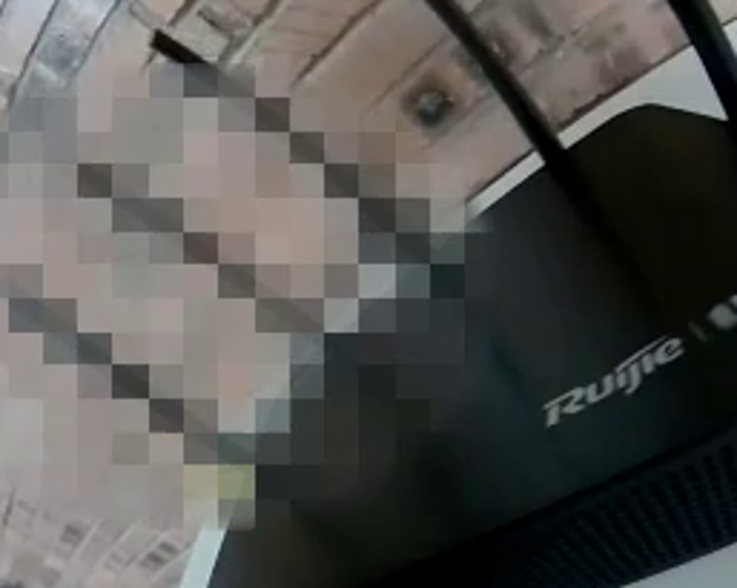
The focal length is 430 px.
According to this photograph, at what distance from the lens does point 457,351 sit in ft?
0.455

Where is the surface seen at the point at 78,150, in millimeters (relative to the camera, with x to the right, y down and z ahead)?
(-298, -171, 440)

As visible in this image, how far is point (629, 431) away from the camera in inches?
2.74

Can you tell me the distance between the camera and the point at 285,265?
0.480 m

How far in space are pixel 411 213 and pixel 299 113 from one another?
0.454 ft

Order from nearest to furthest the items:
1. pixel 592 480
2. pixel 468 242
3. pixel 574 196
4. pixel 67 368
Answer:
1. pixel 592 480
2. pixel 574 196
3. pixel 468 242
4. pixel 67 368

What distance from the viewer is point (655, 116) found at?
0.538 feet

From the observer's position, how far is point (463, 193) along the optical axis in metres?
0.431

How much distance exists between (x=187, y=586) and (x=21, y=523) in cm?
87.4

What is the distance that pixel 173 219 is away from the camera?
1.530 ft

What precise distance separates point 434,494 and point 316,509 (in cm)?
5.5

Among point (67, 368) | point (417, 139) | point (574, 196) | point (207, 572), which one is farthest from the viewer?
point (67, 368)

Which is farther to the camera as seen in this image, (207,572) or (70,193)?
(70,193)

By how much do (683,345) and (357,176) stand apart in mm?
386

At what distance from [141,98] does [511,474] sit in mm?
478

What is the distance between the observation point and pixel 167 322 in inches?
20.52

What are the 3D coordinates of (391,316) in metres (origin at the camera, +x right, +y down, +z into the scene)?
(0.011, 0.011, 0.210)

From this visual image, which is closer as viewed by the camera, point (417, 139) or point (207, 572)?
point (207, 572)

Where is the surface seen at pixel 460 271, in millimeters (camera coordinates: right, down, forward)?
(38, -10, 187)

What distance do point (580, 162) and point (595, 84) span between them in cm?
26.2

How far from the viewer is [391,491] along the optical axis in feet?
0.355

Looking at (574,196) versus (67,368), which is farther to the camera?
(67,368)

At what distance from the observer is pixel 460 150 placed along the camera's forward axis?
0.416 meters
